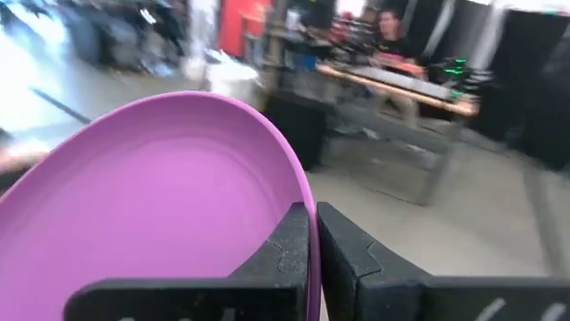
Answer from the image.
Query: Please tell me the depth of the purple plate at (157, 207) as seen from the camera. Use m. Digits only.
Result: 0.15
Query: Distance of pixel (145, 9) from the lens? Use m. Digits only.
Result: 4.36
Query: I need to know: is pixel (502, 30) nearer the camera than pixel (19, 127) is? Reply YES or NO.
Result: NO.
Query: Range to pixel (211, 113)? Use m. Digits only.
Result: 0.16
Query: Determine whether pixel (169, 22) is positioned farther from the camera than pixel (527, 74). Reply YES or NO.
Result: YES.
